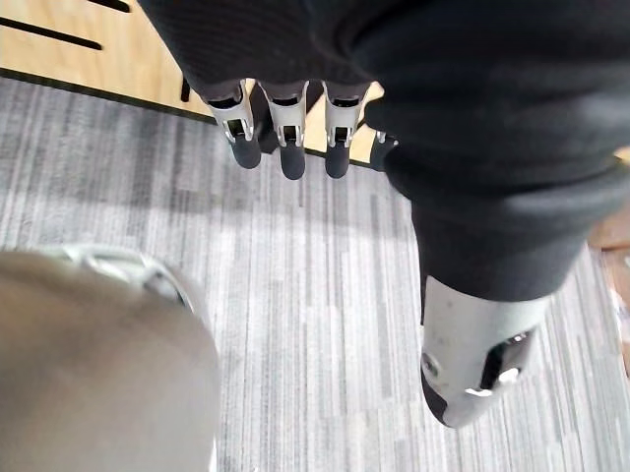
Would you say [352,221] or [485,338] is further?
[352,221]

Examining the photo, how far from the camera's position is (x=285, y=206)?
2.277 feet

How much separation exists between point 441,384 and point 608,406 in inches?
62.26

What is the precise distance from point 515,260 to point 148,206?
24.44 inches

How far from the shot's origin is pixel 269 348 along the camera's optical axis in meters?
0.622

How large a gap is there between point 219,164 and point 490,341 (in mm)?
648

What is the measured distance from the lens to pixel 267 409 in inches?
23.64

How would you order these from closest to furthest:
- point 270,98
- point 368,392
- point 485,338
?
1. point 485,338
2. point 270,98
3. point 368,392

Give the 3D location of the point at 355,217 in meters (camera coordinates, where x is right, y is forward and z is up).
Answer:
(0.086, 0.782, 0.072)

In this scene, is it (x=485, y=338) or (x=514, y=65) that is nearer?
(x=514, y=65)

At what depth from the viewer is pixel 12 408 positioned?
12.2cm

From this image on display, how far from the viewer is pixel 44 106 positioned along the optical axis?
1.680 feet

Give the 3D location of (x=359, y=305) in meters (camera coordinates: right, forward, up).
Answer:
(0.091, 0.743, -0.151)

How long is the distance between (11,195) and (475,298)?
67.8cm

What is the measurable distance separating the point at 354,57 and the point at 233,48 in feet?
0.115

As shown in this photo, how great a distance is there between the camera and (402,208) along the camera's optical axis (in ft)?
2.783

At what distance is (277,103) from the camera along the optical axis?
0.142 m

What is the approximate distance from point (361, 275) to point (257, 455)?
0.439 metres

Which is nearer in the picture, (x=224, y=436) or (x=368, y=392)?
(x=224, y=436)

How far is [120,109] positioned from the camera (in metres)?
0.563

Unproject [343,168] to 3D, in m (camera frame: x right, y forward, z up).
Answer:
(0.012, 0.186, 0.048)

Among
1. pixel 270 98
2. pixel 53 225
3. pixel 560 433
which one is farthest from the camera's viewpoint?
pixel 560 433

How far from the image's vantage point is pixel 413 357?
2.583ft
